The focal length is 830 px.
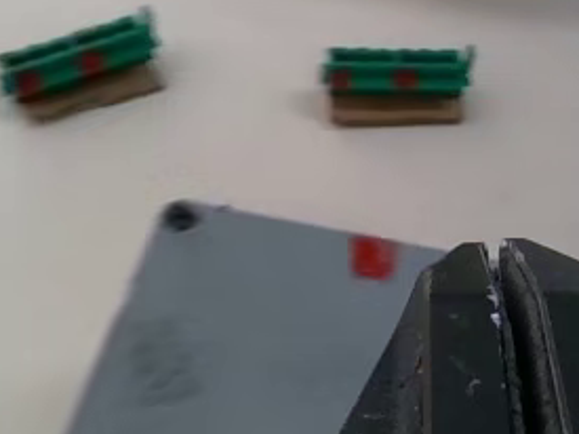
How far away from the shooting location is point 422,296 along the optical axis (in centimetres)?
7.4

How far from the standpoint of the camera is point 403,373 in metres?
0.068

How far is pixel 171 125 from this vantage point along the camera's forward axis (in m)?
0.244

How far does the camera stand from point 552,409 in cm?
6.3

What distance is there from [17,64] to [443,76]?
11.9 centimetres

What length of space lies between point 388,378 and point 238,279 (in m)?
0.084

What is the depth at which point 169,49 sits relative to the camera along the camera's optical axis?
26.3 cm

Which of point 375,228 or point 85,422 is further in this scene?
point 375,228

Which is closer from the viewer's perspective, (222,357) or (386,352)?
(386,352)

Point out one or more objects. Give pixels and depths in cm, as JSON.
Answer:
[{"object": "lid", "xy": [217, 395], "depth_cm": 13.7}]

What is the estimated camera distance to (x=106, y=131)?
24.2cm

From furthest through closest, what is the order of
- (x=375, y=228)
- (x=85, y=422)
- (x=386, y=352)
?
(x=375, y=228)
(x=85, y=422)
(x=386, y=352)

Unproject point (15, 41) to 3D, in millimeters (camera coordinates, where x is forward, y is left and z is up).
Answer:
(263, 81, 53)

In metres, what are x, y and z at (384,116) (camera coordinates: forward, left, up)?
(0.245, -0.028, 0.030)

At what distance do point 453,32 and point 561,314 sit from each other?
213mm

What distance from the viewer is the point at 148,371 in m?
0.140

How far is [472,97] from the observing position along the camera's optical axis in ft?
0.831
